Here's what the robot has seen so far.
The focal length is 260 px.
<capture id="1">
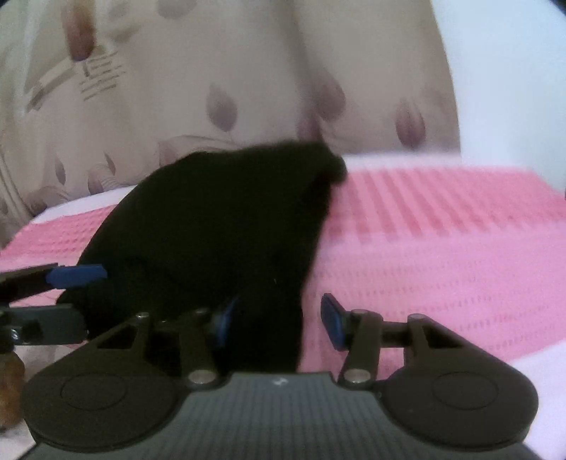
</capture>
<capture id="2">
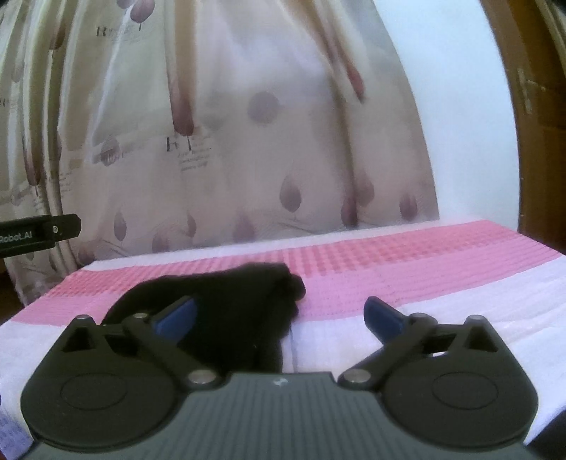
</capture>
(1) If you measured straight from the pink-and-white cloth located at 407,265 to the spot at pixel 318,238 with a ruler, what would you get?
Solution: Somewhere around 0.253m.
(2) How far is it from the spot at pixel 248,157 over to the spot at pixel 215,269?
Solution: About 0.284m.
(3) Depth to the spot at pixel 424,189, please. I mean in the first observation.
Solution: Depth: 0.289m.
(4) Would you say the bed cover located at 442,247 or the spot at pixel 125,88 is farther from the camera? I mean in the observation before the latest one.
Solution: The spot at pixel 125,88 lies farther out.
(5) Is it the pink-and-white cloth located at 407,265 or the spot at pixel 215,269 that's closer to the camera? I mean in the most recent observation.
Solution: The pink-and-white cloth located at 407,265, by the look of it.
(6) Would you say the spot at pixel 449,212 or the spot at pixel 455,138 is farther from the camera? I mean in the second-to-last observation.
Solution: I'd go with the spot at pixel 455,138.
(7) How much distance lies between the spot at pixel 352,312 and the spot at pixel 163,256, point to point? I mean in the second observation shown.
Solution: Estimated: 0.530m.
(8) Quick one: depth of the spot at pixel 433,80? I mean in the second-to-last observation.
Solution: Looks like 0.311m.
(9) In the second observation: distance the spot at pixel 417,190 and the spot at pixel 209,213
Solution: Best guess: 0.548m.
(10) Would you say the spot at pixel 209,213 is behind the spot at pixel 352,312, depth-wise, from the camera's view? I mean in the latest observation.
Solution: yes
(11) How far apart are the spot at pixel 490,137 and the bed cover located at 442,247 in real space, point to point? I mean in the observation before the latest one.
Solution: 0.337m or so.
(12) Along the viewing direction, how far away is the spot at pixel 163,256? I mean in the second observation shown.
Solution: 0.657m, roughly.
